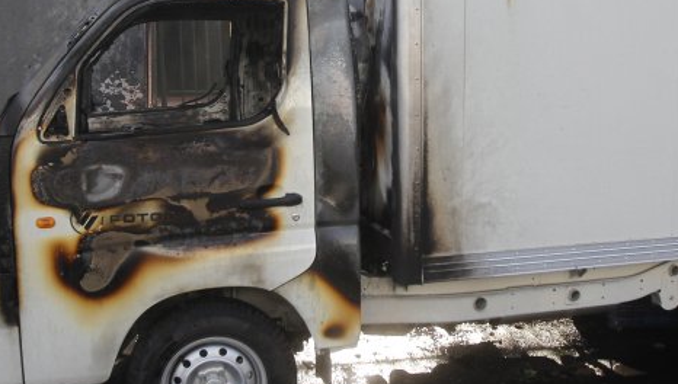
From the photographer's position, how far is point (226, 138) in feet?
12.9

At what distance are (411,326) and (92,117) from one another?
2.10 metres

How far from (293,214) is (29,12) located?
3534mm

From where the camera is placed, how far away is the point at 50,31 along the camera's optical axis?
6515 millimetres

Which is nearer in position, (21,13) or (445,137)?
(445,137)

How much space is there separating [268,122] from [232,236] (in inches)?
21.6

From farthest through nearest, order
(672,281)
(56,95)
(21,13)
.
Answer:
1. (21,13)
2. (672,281)
3. (56,95)

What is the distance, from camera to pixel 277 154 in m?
3.96

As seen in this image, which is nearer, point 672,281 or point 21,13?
point 672,281

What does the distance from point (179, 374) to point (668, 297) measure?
2.70 meters

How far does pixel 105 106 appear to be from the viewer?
6.46 meters

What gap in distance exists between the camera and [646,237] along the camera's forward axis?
433 cm

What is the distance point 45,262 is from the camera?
152 inches

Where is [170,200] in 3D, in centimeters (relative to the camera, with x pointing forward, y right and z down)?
(391, -76, 3)

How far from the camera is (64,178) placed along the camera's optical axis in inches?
151

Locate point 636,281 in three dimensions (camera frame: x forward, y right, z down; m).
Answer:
(4.67, 1.65, 0.50)

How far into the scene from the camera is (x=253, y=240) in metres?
3.98

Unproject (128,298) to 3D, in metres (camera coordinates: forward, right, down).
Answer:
(3.94, -0.95, 0.48)

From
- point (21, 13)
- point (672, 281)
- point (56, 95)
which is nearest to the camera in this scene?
point (56, 95)

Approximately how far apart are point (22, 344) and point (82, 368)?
0.93ft

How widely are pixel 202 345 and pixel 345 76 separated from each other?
4.73ft

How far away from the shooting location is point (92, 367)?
157 inches
